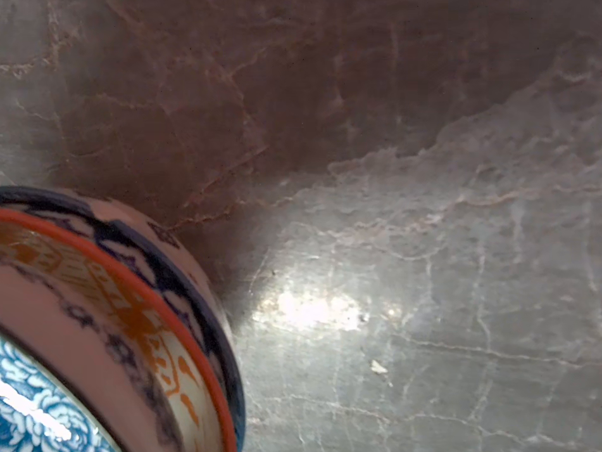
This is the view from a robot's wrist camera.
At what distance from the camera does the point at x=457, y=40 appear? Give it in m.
The point at x=457, y=40 is at a depth of 0.138 meters.

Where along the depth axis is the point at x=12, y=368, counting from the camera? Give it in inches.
Looking through the camera, the point at x=12, y=368 is about 4.4 inches away.

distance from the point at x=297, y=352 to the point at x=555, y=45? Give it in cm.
Going straight from the point at x=297, y=352 to the point at x=555, y=45 covers 11.4 centimeters.

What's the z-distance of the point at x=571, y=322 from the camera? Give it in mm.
The point at x=571, y=322 sits 164 millimeters from the camera.

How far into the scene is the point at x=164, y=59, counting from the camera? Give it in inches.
From where the picture was taken, the point at x=164, y=59 is about 5.4 inches away.

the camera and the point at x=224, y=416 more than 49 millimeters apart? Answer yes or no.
yes

